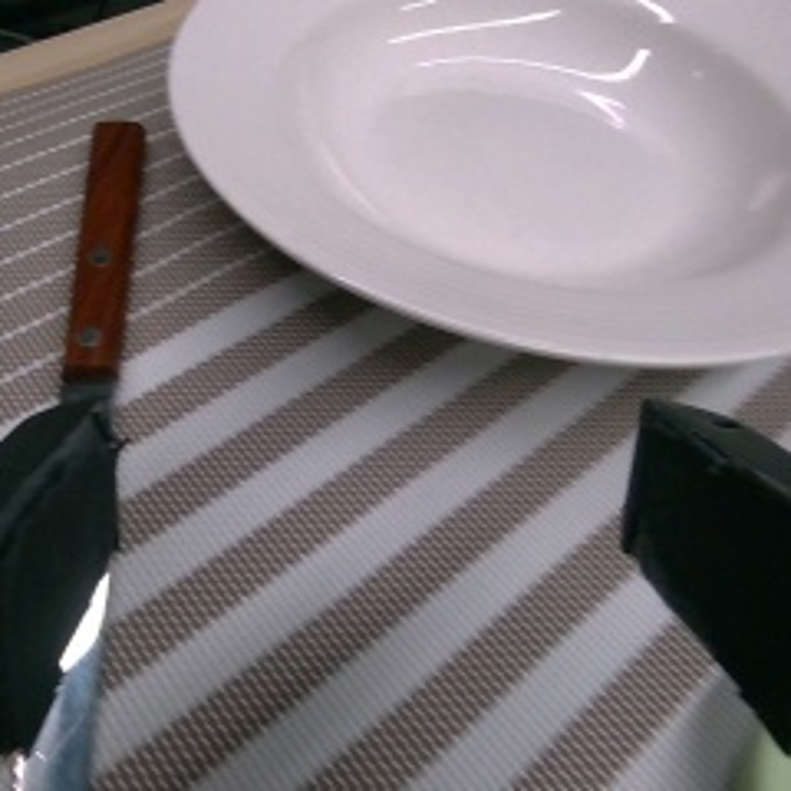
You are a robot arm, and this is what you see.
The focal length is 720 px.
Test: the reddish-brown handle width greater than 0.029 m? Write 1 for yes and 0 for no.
0
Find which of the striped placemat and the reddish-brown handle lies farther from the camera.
the reddish-brown handle
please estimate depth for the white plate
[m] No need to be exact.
0.22 m
